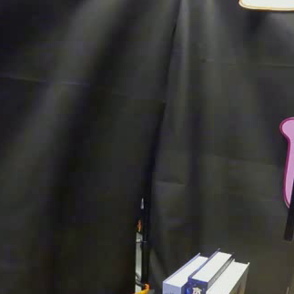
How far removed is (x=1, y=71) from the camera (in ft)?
1.391

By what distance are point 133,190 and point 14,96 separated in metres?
0.356

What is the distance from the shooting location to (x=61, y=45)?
50.0 centimetres

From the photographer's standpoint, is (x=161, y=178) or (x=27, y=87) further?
(x=161, y=178)

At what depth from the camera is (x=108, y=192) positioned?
1.987 ft

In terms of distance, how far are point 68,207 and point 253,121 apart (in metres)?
0.494

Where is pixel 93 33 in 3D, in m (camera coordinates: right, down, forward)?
(-0.121, -0.257, 0.545)

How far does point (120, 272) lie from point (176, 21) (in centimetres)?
74.8

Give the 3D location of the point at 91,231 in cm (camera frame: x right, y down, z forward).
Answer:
(-12.2, 19.2, 57.3)

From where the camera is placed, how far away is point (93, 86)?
22.01 inches

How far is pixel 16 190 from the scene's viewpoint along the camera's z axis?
1.501ft

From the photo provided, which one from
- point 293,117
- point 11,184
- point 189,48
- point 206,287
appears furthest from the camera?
point 189,48

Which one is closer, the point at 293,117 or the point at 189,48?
the point at 293,117

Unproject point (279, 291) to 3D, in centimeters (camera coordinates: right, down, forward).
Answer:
(34.6, 46.3, 65.7)

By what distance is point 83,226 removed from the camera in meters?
0.558

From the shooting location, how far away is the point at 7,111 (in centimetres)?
44.4

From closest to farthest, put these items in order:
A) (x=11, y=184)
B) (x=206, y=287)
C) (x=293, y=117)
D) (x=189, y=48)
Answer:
1. (x=206, y=287)
2. (x=11, y=184)
3. (x=293, y=117)
4. (x=189, y=48)

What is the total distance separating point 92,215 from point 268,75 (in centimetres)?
56.6

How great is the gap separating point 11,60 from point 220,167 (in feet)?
1.870

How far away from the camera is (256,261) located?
0.693 metres

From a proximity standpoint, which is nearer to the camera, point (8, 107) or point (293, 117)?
point (8, 107)

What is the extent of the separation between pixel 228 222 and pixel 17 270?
0.543m

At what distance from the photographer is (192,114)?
743 millimetres
